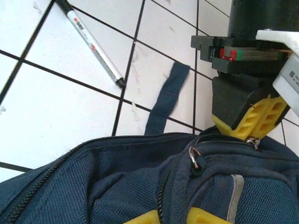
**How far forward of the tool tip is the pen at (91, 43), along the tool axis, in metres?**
~0.205 m

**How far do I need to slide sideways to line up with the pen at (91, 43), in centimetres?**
Left: 8.9 cm

